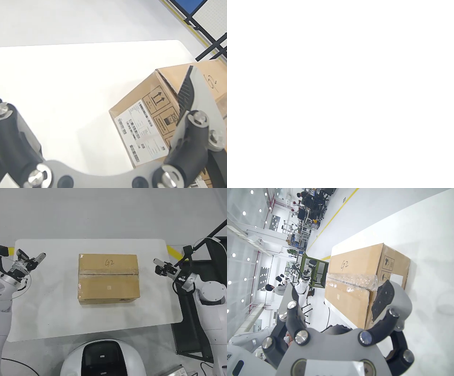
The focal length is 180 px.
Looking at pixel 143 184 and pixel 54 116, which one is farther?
pixel 54 116

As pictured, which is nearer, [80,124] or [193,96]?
[193,96]

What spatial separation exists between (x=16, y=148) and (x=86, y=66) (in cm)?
39.0

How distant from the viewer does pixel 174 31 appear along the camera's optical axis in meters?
2.592

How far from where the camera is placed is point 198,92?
0.112m

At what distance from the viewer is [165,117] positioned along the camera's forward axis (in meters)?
0.304

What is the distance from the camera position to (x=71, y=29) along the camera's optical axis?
57.38 inches

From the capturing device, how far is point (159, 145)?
1.062 ft

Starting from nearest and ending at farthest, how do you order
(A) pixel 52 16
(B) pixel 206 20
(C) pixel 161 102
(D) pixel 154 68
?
(C) pixel 161 102, (D) pixel 154 68, (A) pixel 52 16, (B) pixel 206 20

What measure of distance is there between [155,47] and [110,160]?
1.587 ft

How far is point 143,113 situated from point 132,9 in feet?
7.645

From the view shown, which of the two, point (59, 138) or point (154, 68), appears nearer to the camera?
point (59, 138)

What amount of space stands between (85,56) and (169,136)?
28.2 cm

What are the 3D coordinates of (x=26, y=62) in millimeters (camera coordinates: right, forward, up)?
(-186, 358, 65)

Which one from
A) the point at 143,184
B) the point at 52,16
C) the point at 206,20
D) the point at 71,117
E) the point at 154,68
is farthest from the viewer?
the point at 206,20

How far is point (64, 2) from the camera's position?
1.622 m

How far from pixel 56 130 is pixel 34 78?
114 millimetres

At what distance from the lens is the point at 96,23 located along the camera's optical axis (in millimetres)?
1701

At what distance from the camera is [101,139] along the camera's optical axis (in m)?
0.369

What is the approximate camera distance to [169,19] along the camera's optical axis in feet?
9.130

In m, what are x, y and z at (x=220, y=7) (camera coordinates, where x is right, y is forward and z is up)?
(1.772, 2.715, 1.392)

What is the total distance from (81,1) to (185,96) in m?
1.998

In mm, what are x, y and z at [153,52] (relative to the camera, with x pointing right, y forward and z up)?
(151, 655, 154)
